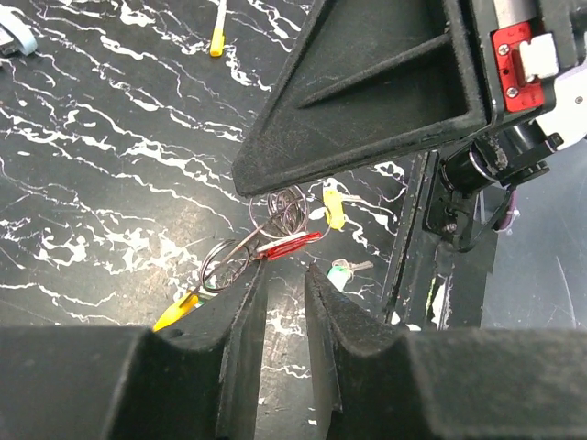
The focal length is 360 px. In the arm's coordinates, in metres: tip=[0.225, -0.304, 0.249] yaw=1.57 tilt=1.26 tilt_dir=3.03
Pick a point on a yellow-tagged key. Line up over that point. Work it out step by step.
Yellow-tagged key: pixel (333, 199)
Going straight down, the gripper lands at: (213, 322)
Offset right in the picture ≈ 0.133 m
Offset up in the picture ≈ 0.149 m
Picture right, in the arm's axes = (cos(yaw), sin(yaw)) = (cos(1.57), sin(1.57)) = (0.001, 1.000)
Picture up, in the arm's axes = (-sin(yaw), cos(yaw)) = (-1.000, 0.001)
Move = offset right × picture right + offset up × picture up = 0.133 × (0.001, 1.000) + 0.149 × (-1.000, 0.001) = (-0.149, 0.133) m
Goal = tip + move = (0.225, -0.304) + (-0.149, 0.133) = (0.076, -0.171) m
Distance to move = √((-0.149)² + 0.133²) = 0.200 m
Lined up before the move (within 0.02 m)? 0.200 ≥ 0.02, so no
